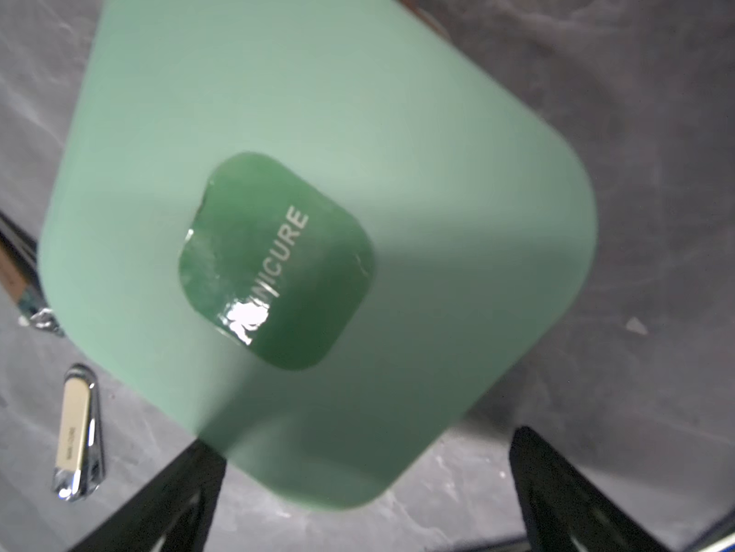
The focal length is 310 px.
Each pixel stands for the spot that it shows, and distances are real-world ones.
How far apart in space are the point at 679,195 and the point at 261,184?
9.9 cm

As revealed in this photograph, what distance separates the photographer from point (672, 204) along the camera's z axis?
3.17 inches

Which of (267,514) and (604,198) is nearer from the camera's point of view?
(604,198)

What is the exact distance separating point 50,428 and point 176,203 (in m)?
0.147

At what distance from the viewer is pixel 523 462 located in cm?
9.3

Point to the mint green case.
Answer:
(315, 249)

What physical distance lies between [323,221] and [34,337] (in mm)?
144

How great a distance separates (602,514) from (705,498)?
0.070 m

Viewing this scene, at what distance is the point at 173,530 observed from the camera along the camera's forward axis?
8.5cm

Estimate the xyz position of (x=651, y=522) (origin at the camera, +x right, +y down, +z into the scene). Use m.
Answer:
(0.092, 0.075, 0.106)

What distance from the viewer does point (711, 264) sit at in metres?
0.083

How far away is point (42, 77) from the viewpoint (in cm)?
8.9

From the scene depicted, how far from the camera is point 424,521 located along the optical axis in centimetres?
11.8

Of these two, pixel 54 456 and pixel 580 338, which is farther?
pixel 54 456

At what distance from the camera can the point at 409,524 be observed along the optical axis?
119 mm

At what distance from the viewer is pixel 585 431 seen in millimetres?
100

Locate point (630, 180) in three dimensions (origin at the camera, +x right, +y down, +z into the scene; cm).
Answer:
(6.5, -2.2, 8.0)
